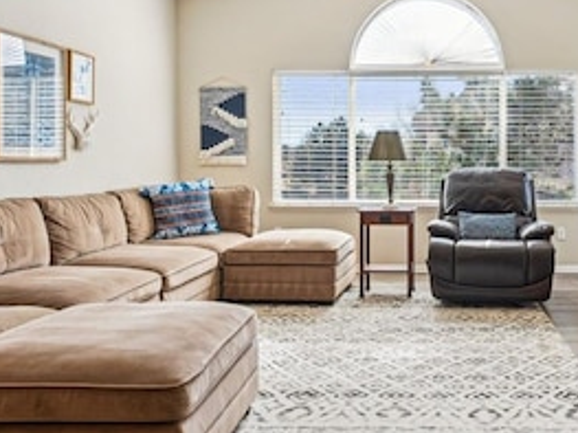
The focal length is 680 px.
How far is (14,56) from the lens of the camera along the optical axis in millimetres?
4571

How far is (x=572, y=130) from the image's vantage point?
6.25 meters

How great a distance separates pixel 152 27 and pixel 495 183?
11.3 feet

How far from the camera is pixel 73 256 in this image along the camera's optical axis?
4.56m

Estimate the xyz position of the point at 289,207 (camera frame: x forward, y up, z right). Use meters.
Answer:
(6.85, 0.09, 0.04)

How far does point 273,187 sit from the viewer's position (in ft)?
22.6

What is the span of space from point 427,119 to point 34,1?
351 centimetres

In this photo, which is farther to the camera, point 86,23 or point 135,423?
point 86,23

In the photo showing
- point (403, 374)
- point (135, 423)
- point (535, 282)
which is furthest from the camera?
point (535, 282)

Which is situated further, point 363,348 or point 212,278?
point 212,278

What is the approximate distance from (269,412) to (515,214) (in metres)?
3.14

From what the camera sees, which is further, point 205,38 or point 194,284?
point 205,38

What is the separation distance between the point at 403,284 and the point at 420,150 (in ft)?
4.68

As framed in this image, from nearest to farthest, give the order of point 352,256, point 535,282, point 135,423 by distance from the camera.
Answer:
point 135,423
point 535,282
point 352,256

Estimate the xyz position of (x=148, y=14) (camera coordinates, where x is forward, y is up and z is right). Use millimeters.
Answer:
(6460, 1847, -1230)

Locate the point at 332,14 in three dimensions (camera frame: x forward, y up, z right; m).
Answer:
(6.66, 1.99, 0.45)

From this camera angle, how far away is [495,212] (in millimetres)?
5386

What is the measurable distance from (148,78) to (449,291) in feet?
11.1

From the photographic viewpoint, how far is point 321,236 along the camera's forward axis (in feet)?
18.0

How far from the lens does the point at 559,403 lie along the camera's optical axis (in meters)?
2.84

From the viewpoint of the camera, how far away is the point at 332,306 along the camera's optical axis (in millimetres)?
5099

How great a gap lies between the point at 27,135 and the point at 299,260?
78.2 inches

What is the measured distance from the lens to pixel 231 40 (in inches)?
273
